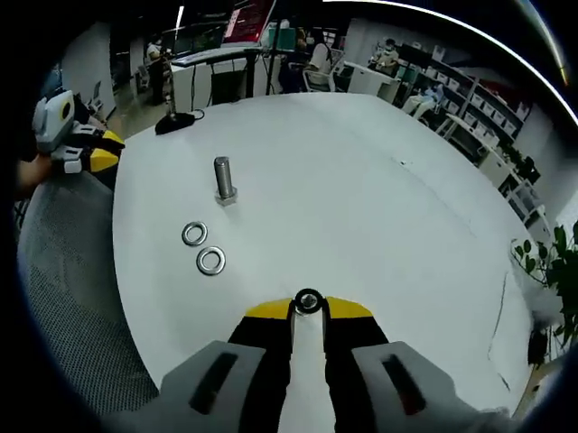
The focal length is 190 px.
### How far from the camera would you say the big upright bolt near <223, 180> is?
0.223 m

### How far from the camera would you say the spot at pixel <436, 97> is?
3.032 m

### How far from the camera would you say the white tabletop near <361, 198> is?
0.295 m

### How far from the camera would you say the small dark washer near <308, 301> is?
0.118 m

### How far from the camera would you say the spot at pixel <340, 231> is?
0.249 m

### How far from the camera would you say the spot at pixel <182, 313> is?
0.153 m

